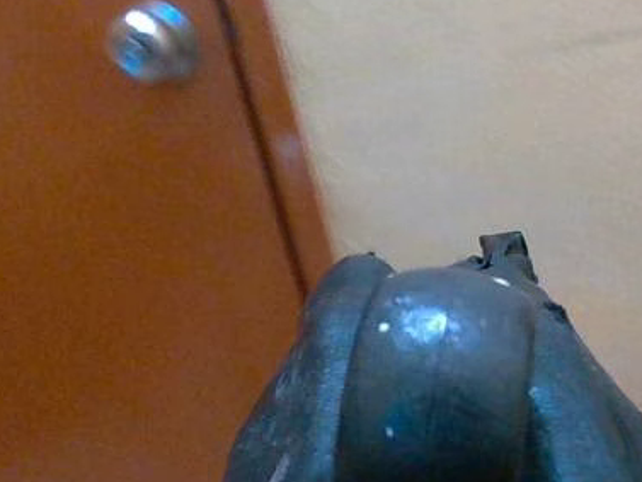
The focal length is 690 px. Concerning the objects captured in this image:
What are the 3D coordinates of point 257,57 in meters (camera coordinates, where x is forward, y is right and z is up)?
(0.568, -0.050, 0.150)

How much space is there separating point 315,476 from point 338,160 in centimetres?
55.3

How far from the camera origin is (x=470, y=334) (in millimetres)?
60

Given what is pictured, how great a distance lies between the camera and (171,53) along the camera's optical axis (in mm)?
573

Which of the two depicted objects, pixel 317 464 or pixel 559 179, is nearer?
pixel 317 464

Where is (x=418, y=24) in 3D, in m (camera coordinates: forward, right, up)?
(0.548, 0.078, 0.173)

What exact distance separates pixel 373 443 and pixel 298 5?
546mm

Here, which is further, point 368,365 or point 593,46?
point 593,46

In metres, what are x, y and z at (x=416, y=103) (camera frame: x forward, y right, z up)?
(0.570, 0.080, 0.115)

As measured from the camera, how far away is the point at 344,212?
619 millimetres

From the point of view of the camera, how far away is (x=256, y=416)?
2.77 inches

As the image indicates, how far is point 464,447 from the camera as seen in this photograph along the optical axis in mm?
56

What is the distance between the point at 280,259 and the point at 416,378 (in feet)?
1.884

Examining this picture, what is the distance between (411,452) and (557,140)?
0.550 m

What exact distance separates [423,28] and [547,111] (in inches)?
4.82

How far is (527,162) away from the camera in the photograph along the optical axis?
0.573 m

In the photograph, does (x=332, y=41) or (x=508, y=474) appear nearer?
(x=508, y=474)

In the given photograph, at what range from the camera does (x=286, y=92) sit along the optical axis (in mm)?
576

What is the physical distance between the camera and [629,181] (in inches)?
22.29

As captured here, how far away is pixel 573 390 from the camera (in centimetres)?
6.3

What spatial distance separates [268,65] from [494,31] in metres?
0.184
